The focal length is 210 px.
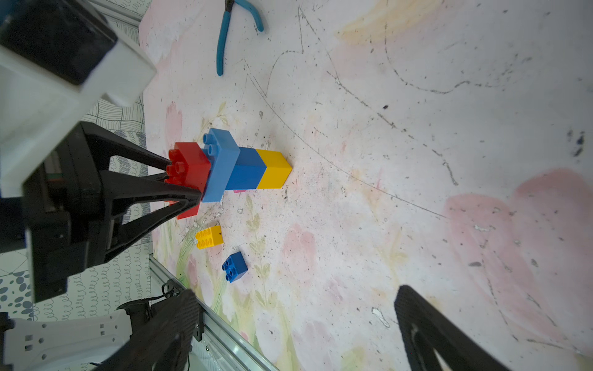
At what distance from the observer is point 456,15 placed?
0.146 meters

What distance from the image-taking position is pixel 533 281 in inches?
5.05

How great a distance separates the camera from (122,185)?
133 millimetres

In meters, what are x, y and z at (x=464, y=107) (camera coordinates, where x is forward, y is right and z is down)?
(0.145, 0.120, -0.048)

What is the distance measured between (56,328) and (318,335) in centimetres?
37.0

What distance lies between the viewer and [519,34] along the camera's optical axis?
127 mm

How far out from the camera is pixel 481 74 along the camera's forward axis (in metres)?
0.139

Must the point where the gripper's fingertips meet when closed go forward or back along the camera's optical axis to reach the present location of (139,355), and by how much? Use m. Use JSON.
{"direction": "back", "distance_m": 0.033}

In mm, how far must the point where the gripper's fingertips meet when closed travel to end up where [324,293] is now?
159

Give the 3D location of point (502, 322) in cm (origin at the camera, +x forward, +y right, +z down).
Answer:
(13.9, 14.0, 8.8)

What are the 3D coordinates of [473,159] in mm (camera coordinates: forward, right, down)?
(144, 125, -14)

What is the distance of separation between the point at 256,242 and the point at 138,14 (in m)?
0.792

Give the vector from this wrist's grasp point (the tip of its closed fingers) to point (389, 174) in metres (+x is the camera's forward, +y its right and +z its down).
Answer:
(0.086, 0.083, -0.056)

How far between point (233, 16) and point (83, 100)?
0.985 ft

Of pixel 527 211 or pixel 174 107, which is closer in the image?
pixel 527 211

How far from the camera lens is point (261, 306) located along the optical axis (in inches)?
12.36

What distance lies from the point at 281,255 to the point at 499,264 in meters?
0.212

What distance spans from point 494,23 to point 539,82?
0.146 feet

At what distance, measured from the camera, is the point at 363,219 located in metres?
0.199

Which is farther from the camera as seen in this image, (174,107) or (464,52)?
(174,107)

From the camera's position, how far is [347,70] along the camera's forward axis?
0.202 metres

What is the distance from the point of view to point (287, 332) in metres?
0.278

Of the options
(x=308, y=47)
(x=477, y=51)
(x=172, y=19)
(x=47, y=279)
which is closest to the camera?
(x=47, y=279)

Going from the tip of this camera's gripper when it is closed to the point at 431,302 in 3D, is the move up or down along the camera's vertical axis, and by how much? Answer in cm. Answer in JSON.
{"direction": "down", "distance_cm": 3.9}

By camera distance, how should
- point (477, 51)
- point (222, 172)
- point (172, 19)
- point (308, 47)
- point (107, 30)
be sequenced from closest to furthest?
point (107, 30) < point (477, 51) < point (222, 172) < point (308, 47) < point (172, 19)

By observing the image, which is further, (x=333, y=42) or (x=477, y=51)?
(x=333, y=42)

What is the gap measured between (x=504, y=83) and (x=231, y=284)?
411mm
